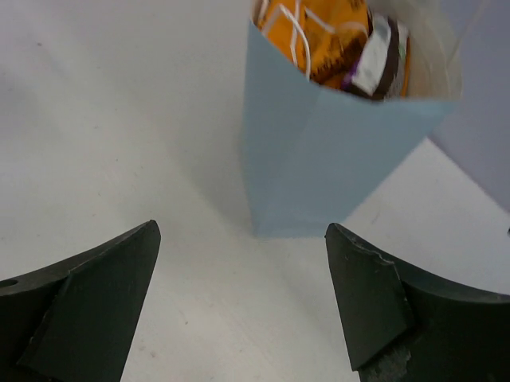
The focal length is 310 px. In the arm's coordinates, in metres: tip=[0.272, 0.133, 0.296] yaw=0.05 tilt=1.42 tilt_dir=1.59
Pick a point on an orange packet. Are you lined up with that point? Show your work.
Orange packet: pixel (327, 36)
Spot straight below the gripper: (196, 318)
Error right in the image ≈ 0.077 m
Error up in the image ≈ 0.210 m
Image right, in the arm's axes = (cos(yaw), sin(yaw)) = (cos(0.05), sin(0.05)) = (0.999, 0.050)
Image up, in the arm's axes = (-sin(yaw), cos(yaw)) = (-0.050, 0.999)
Move = error right × image right + error up × image up = 0.077 × (0.999, 0.050) + 0.210 × (-0.050, 0.999) = (0.066, 0.214) m
Goal = tip + move = (0.272, 0.133) + (0.066, 0.214) = (0.338, 0.347) m
Length of the move = √(0.066² + 0.214²) = 0.224 m
Lined up (within 0.02 m)? 0.224 ≥ 0.02, so no
